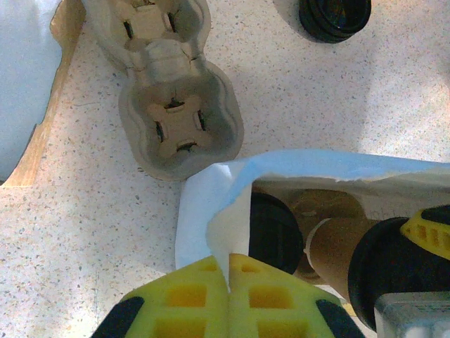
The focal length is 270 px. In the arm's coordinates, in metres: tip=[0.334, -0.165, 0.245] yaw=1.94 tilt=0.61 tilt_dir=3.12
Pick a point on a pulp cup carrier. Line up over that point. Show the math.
Pulp cup carrier: at (172, 84)
Spot straight below the gripper: (177, 214)
Offset right in the image ≈ -0.013 m
Offset up in the image ≈ 0.125 m
Image right, in the arm's axes = (cos(yaw), sin(yaw)) = (cos(1.94), sin(1.94)) = (-0.361, 0.933)
Image up, in the arm's axes = (-sin(yaw), cos(yaw)) = (-0.933, -0.361)
Move = offset right · image right + offset up · image up = -0.013 · (-0.361, 0.933) + 0.125 · (-0.933, -0.361) = (-0.112, -0.057) m
New position = tip + move = (0.334, -0.165) + (-0.112, -0.057) = (0.222, -0.222) m
Length of the move = √((-0.112)² + (-0.057)²) = 0.126 m
Already lined up (within 0.02 m)? 0.126 ≥ 0.02, so no
